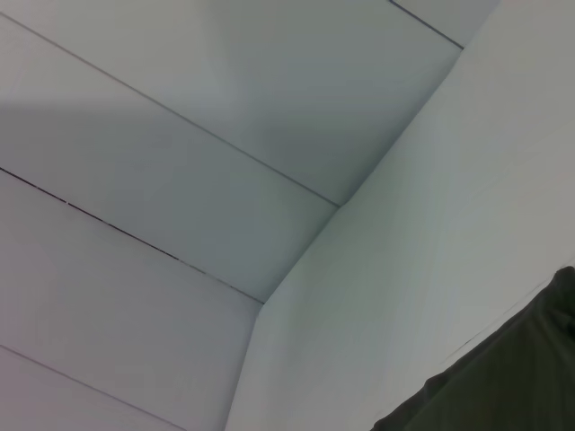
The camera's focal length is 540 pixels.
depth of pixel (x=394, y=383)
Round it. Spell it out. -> Fifty-seven centimetres.
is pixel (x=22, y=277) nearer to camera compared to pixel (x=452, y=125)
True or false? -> False.
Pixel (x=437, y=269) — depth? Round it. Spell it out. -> Sixty-one centimetres.
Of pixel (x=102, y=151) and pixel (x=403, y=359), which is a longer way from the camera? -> Pixel (x=102, y=151).
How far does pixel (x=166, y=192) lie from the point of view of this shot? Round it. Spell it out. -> One hundred nineteen centimetres.
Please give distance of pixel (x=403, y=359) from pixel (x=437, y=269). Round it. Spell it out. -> Eleven centimetres.
